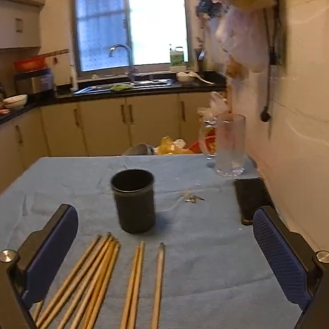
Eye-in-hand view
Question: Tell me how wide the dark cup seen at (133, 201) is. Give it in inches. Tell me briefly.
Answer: About 2.8 inches, judging by the image.

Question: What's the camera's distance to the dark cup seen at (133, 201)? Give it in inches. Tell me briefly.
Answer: About 15.7 inches from the camera.

